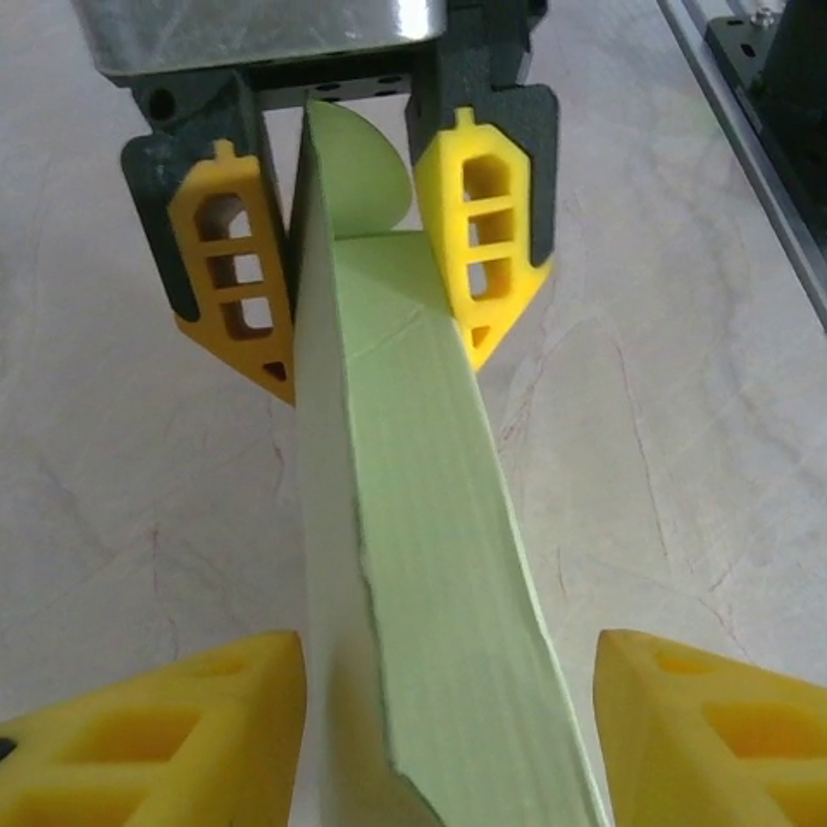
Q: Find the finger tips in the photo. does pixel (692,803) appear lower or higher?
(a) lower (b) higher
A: a
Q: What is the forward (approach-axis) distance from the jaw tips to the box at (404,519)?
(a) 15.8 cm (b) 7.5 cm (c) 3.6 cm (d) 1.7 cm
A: c
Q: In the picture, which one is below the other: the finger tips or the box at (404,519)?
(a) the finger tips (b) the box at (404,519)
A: a
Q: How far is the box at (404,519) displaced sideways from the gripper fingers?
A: left: 0.8 cm
